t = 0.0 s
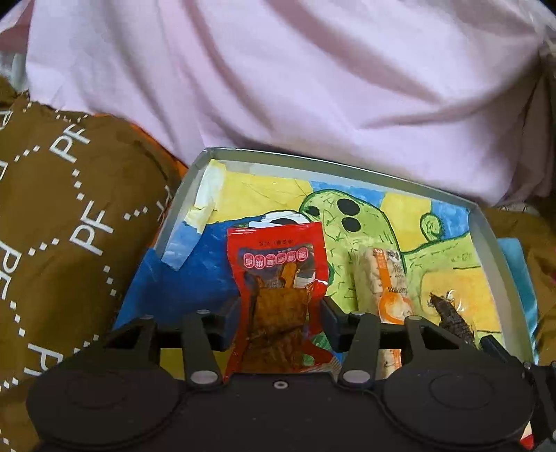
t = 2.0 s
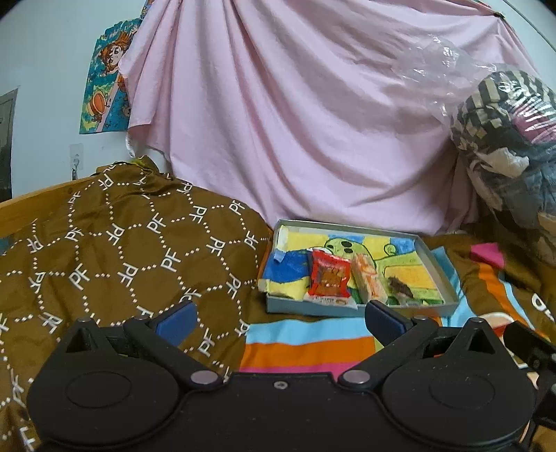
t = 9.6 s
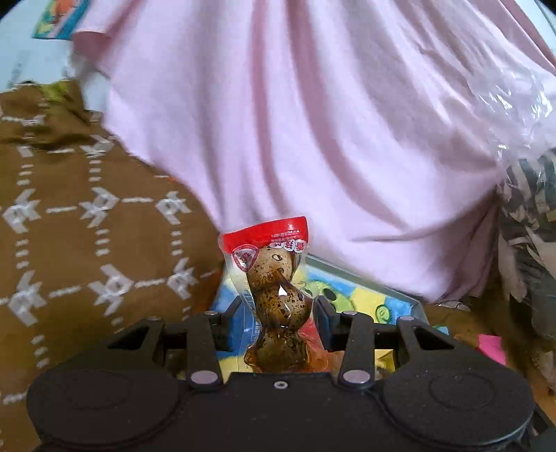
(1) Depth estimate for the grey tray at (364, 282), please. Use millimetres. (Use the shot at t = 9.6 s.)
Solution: 414 millimetres
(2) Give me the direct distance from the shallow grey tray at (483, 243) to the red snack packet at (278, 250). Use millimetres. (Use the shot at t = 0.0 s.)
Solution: 270 millimetres
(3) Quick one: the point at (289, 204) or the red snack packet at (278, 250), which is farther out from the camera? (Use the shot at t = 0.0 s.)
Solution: the point at (289, 204)
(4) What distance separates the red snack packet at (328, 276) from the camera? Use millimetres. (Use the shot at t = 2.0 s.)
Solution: 442 millimetres
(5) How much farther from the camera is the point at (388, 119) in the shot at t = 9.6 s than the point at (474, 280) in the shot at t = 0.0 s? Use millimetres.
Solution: 130 millimetres
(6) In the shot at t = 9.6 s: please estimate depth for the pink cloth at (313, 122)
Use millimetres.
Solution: 352 millimetres
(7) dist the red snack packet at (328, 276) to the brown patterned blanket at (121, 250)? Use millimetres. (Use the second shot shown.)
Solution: 341 millimetres
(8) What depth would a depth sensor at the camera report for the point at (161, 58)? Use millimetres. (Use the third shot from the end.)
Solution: 186 millimetres
